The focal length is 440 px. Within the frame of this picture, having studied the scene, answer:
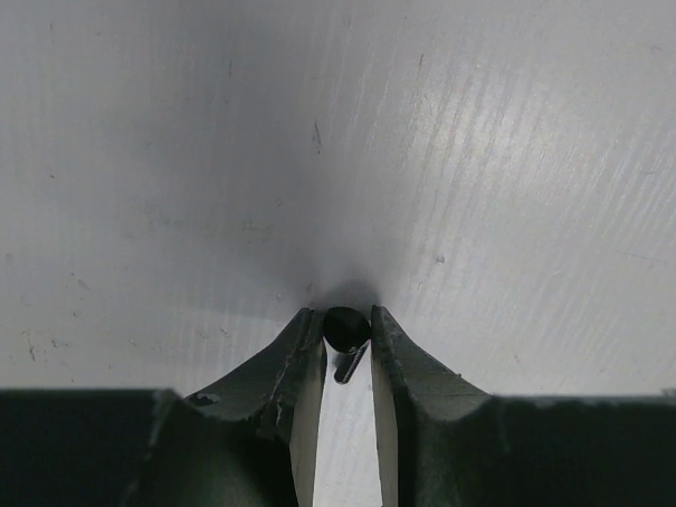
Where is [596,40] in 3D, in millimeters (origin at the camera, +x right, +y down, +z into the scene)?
(67, -55, 112)

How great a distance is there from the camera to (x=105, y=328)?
5.94 inches

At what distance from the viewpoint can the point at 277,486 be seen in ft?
0.21

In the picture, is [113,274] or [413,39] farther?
[113,274]

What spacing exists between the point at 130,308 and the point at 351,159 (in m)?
0.09

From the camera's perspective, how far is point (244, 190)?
12.9 centimetres

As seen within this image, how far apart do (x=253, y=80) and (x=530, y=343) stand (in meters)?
0.13

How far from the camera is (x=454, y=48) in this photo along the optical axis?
112 millimetres

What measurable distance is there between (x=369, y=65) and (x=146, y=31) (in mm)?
56

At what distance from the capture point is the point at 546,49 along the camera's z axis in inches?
4.42

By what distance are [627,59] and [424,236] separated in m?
0.07

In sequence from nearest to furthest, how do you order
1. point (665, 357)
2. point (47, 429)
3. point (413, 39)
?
point (47, 429)
point (413, 39)
point (665, 357)

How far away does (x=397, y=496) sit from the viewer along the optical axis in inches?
2.64

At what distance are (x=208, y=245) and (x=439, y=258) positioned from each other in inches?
2.88

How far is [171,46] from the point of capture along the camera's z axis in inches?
4.36

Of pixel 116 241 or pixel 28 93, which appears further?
pixel 116 241

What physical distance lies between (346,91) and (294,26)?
0.02 m

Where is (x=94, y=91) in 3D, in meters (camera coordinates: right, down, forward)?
(-0.064, -0.042, 0.115)

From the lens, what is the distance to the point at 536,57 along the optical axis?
0.11 meters

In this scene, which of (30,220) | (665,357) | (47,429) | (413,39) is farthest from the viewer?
(665,357)

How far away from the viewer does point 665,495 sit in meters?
0.03

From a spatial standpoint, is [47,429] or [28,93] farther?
[28,93]

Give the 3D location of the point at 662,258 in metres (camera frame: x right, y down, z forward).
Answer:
(0.108, 0.002, 0.142)
